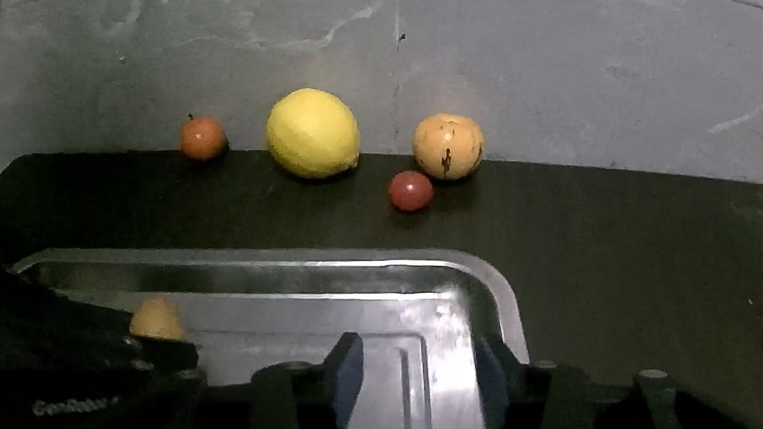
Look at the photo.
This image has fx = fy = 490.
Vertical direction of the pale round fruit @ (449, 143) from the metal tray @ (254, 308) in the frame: up
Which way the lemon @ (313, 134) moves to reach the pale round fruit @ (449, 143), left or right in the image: right.
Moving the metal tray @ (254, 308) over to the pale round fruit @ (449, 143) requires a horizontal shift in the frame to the right.
